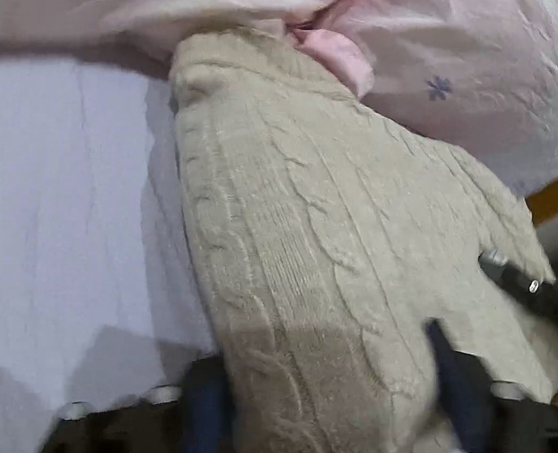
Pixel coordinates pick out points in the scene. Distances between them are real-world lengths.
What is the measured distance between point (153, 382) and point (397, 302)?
8.2cm

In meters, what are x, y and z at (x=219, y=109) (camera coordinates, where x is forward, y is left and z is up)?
(0.130, 0.026, 0.048)

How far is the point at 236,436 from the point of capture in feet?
0.287

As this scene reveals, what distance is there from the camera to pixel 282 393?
8.2 centimetres

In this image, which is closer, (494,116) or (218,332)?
(218,332)

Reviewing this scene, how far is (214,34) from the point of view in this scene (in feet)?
0.527

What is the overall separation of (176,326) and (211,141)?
0.067m

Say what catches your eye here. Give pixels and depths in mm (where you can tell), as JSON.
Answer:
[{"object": "folded cream cable-knit garment", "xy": [316, 260]}, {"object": "pale lilac bed sheet", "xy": [16, 195]}, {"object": "pink flowered pillow", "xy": [473, 29], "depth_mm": 187}]

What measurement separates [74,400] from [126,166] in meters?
0.085

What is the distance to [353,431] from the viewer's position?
73 millimetres

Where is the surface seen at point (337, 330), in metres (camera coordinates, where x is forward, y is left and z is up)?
(0.088, -0.016, -0.029)

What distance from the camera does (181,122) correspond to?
135 mm

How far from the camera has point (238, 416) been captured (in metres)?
0.088

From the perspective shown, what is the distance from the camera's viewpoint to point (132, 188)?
0.117m

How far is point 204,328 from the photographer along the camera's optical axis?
0.109m

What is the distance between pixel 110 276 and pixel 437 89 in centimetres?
26.5

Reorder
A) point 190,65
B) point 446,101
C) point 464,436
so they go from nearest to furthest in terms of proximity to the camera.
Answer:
1. point 464,436
2. point 190,65
3. point 446,101

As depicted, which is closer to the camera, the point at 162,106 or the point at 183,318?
the point at 183,318
